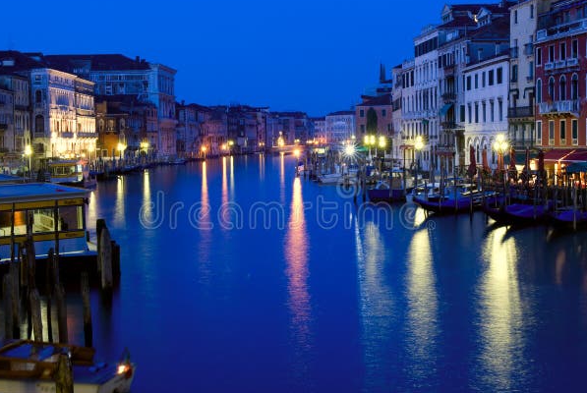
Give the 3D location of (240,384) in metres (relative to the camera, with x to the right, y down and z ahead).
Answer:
(-0.69, 2.46, 12.12)

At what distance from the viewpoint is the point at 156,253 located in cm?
2409

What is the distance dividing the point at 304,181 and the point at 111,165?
1972 cm

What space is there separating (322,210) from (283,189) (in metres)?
15.6

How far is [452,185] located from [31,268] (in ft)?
92.3

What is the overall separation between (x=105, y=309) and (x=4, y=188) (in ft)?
19.4

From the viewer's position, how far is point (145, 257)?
2339 centimetres

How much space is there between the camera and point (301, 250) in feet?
81.3

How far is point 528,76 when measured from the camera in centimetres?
3928

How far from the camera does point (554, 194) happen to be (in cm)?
2867

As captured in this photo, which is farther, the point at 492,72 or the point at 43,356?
the point at 492,72

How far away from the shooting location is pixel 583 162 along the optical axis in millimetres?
30980

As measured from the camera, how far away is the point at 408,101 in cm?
6034

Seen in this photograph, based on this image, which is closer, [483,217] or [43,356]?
[43,356]

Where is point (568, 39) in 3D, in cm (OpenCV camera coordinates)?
(1041, -593, 3526)

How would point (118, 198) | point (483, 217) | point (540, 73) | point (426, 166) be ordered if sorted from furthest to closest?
1. point (426, 166)
2. point (118, 198)
3. point (540, 73)
4. point (483, 217)

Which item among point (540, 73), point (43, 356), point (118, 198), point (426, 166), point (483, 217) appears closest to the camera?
point (43, 356)

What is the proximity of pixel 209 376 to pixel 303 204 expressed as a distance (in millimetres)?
27721

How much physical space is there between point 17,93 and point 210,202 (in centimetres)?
2410

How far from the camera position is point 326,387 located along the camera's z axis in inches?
467

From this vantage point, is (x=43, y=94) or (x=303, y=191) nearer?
(x=303, y=191)

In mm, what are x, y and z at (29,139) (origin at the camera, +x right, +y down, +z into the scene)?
(-17762, -3877, 62588)

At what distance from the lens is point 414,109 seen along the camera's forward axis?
58.5m
